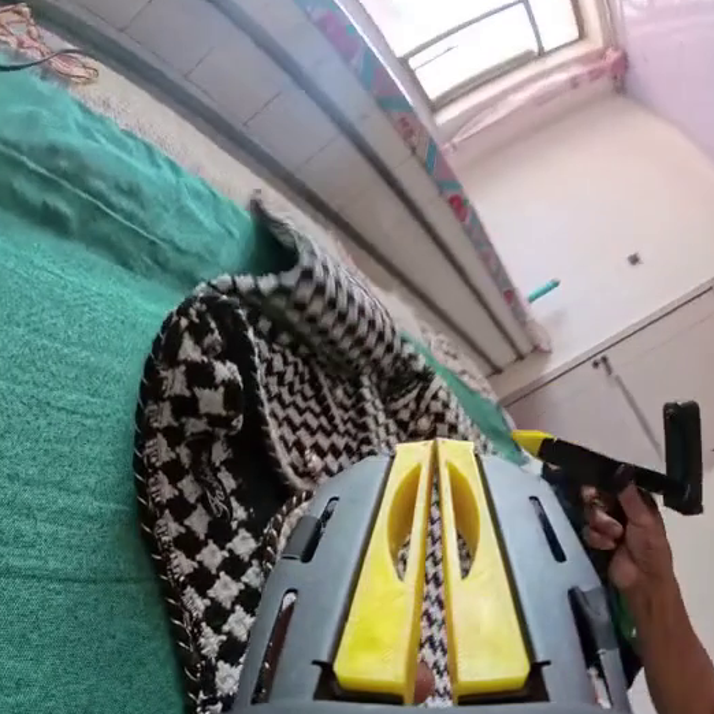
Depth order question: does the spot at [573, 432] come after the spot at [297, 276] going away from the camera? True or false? True.
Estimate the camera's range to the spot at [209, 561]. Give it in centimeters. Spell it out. Twenty centimetres.
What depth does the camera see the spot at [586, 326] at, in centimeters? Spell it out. Two hundred seventy-five centimetres.
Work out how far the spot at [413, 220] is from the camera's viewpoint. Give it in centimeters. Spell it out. One hundred sixty-two centimetres.
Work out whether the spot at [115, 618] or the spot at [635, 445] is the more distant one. The spot at [635, 445].
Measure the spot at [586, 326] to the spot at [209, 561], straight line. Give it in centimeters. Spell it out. Three hundred twenty centimetres.
